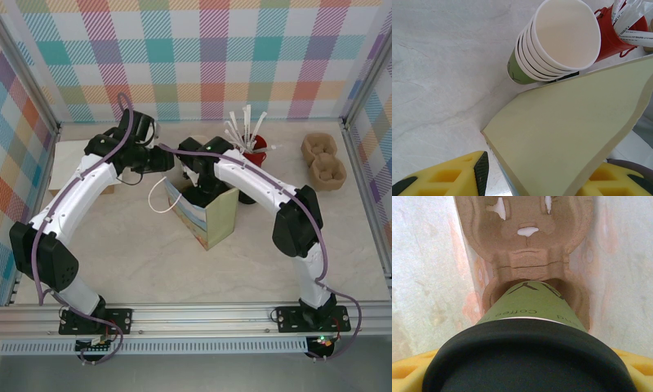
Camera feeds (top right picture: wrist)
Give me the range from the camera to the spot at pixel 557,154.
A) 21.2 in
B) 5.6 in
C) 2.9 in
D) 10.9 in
C) 2.9 in
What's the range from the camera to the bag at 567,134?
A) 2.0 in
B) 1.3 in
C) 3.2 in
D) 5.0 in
C) 3.2 in
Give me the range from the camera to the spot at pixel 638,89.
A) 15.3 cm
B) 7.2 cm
B) 7.2 cm
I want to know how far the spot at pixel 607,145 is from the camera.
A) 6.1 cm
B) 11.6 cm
A) 6.1 cm
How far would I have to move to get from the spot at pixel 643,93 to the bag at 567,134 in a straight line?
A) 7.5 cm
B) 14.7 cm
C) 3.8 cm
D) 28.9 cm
C) 3.8 cm
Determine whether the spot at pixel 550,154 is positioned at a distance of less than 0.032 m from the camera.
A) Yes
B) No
B) No
